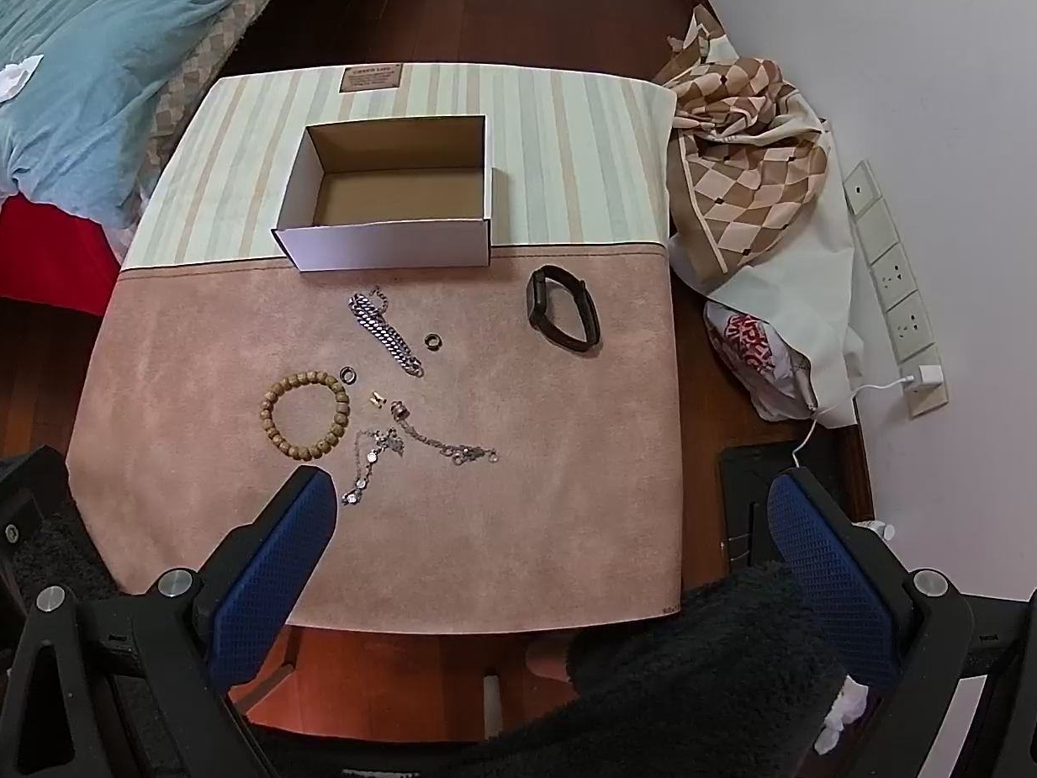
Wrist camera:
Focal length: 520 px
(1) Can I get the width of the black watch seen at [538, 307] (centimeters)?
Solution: About 5.7 cm
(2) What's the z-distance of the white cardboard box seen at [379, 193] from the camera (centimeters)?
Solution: About 47.5 cm
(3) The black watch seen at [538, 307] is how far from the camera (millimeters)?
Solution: About 429 mm
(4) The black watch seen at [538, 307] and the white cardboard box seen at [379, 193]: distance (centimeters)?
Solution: About 19.9 cm
